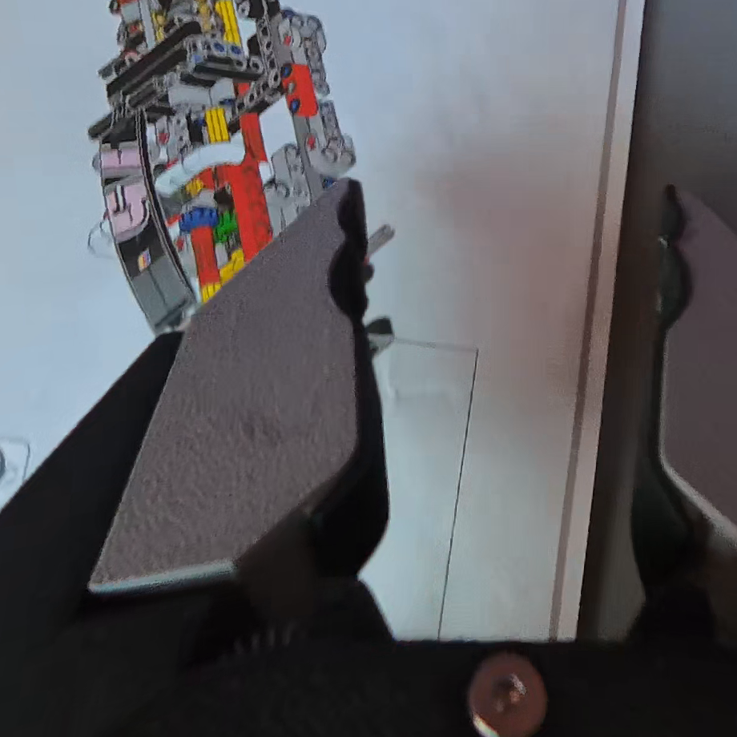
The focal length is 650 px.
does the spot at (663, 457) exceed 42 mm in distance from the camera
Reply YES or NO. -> YES
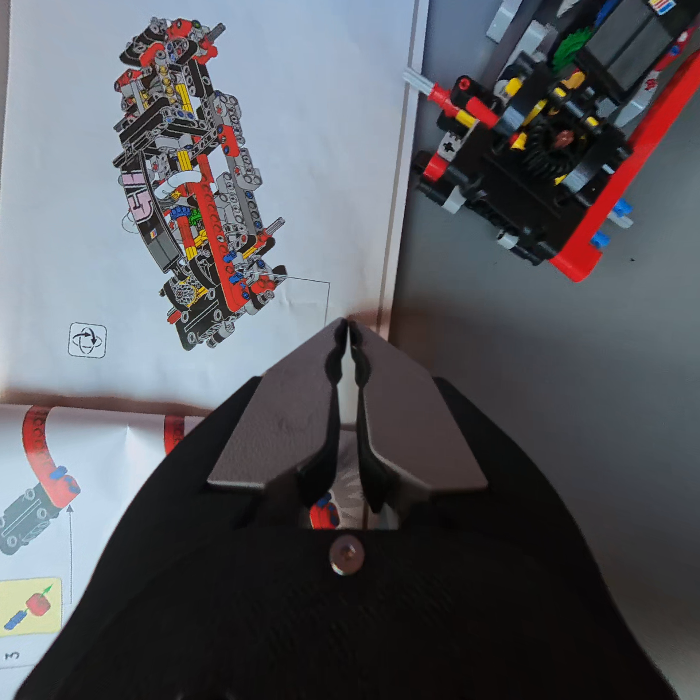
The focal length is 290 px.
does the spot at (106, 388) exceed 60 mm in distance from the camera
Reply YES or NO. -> YES
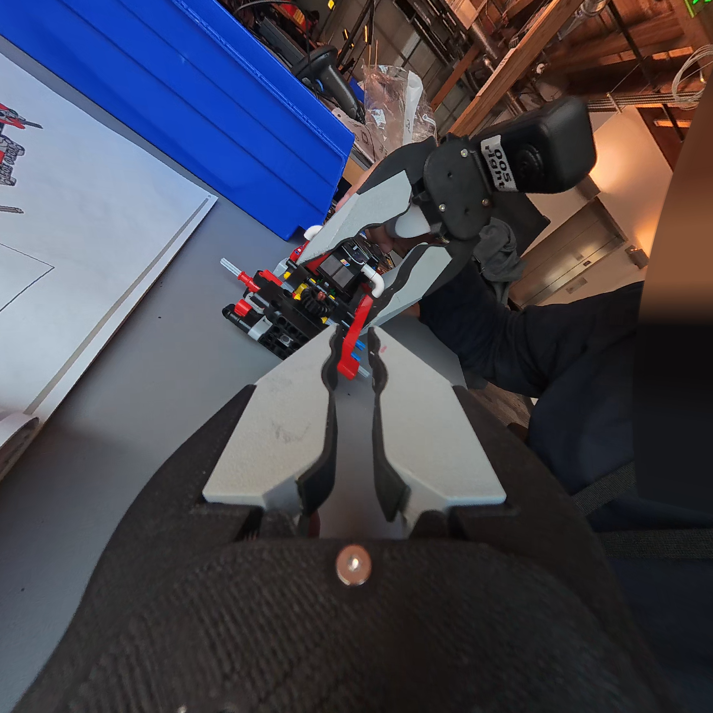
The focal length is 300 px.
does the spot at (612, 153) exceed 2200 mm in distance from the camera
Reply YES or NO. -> YES
